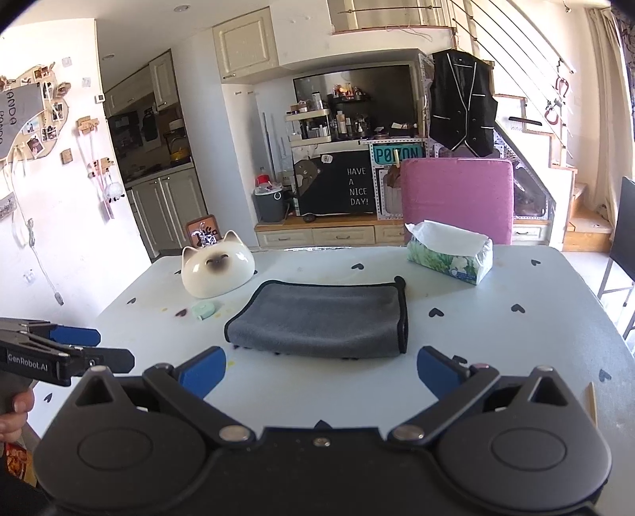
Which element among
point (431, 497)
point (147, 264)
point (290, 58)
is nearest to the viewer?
point (431, 497)

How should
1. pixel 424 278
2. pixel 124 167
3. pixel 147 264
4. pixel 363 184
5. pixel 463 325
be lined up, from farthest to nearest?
pixel 124 167 > pixel 363 184 > pixel 147 264 > pixel 424 278 > pixel 463 325

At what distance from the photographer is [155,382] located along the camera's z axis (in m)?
0.072

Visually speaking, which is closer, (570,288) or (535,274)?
(570,288)

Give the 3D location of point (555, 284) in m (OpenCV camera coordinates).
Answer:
(0.468, 0.018, 0.461)

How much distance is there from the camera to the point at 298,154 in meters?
2.054

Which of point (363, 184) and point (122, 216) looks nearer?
point (122, 216)

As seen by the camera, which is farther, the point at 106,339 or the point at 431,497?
the point at 106,339

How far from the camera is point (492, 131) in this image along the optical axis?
1.492 m

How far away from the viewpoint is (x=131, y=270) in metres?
1.235

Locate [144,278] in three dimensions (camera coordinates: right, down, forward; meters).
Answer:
(-0.537, 0.008, 0.770)

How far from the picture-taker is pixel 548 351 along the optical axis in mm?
343

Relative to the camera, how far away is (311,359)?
432mm

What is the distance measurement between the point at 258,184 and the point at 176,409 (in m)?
2.439

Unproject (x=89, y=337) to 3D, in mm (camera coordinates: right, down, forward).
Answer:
(-238, 64, 226)

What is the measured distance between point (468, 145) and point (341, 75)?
3.670 ft

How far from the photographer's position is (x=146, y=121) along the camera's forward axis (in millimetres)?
2468

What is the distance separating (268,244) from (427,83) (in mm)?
1712

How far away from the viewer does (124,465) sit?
3.9 centimetres

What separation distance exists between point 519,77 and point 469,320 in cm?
190.0

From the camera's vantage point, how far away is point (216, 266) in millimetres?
596

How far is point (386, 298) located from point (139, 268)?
1.300 metres

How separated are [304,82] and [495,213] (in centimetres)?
174.5
